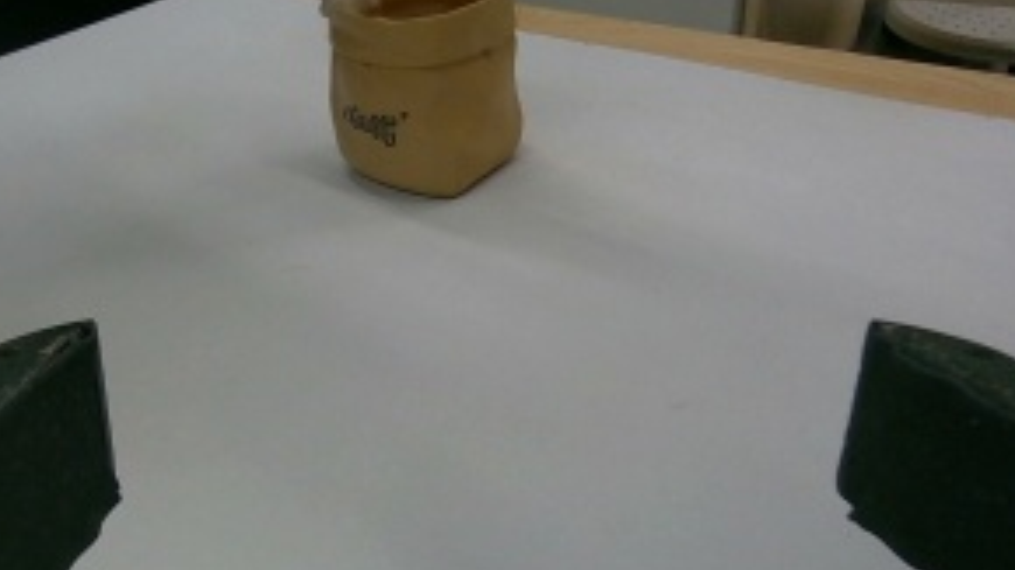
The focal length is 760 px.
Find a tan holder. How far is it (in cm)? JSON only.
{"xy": [425, 96], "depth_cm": 29.5}
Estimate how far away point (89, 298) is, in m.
0.30
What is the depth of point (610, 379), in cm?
22.6
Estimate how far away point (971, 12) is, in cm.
154.8
